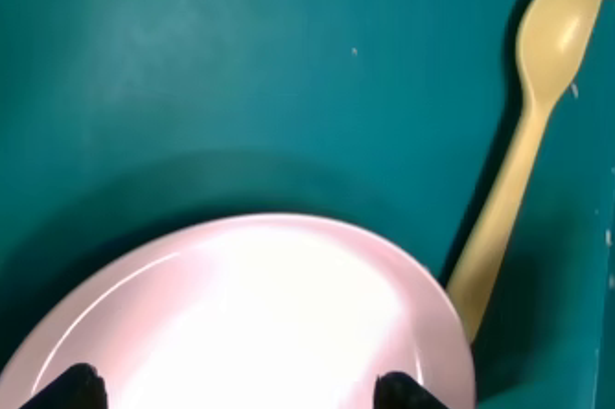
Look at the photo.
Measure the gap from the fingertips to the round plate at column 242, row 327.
about 12.5 cm
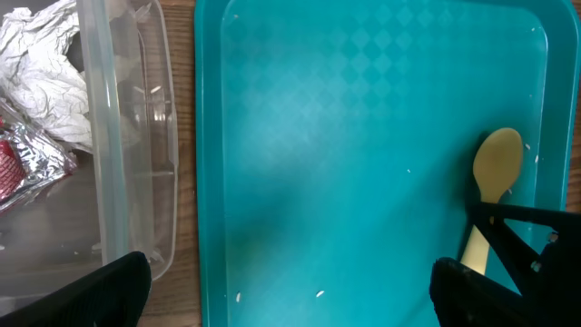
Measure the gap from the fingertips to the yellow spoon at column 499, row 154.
about 22.7 cm
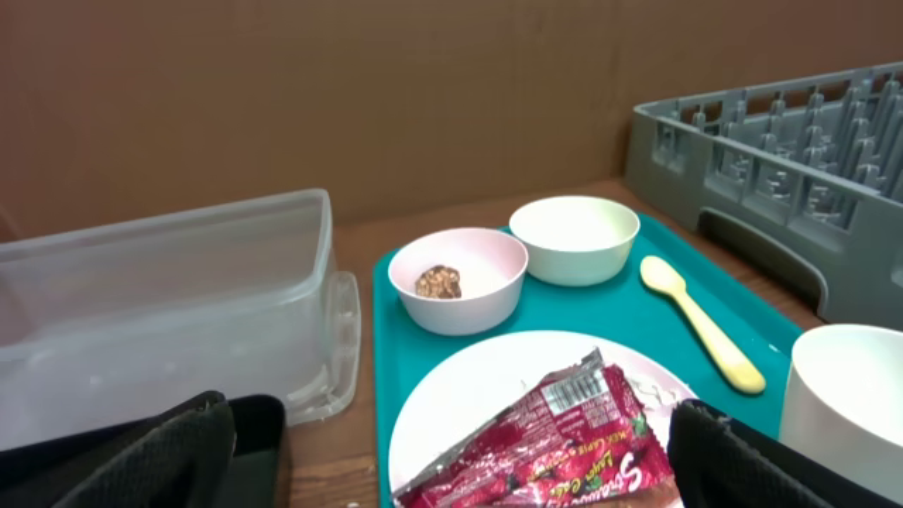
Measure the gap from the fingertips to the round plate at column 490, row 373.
about 22.3 cm
